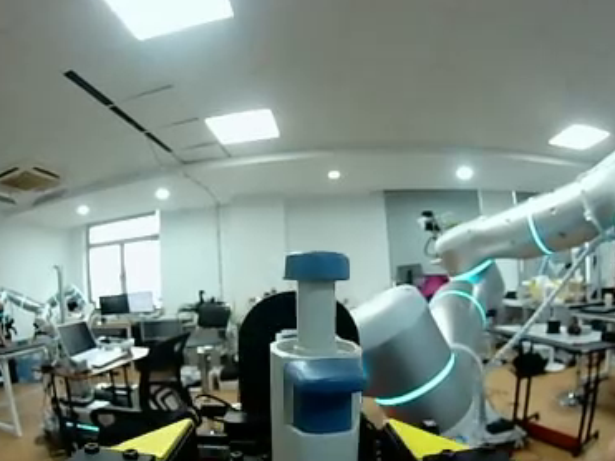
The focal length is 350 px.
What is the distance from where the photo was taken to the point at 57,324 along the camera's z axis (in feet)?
7.386

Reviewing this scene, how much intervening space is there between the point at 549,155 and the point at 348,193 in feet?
10.320

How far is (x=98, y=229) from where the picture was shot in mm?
5473

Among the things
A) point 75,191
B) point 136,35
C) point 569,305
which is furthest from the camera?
point 75,191

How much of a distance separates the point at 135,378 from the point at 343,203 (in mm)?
3962

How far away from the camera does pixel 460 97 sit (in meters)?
2.775

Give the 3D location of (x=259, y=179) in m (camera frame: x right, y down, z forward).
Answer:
(-0.626, -0.680, 4.623)

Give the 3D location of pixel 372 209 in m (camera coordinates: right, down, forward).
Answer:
(1.016, -0.341, 5.507)

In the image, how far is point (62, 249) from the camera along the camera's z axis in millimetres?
5181

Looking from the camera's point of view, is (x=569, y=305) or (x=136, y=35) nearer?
(x=136, y=35)

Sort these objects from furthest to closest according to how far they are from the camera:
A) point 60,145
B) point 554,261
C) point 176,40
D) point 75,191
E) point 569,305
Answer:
point 554,261 > point 75,191 > point 569,305 > point 60,145 > point 176,40

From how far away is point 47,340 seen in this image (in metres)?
2.243

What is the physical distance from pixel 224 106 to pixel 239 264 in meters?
2.909

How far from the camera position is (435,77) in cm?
248.7

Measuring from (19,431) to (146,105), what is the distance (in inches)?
115.68

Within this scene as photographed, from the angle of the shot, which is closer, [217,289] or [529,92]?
[529,92]

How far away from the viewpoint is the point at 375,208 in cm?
551.3

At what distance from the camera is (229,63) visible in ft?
7.225

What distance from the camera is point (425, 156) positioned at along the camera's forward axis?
4077 millimetres

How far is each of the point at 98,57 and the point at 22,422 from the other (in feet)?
10.313

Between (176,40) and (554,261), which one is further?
(554,261)

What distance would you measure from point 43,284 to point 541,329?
6.471m

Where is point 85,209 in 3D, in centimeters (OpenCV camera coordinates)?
(-336.7, -45.5, 463.9)
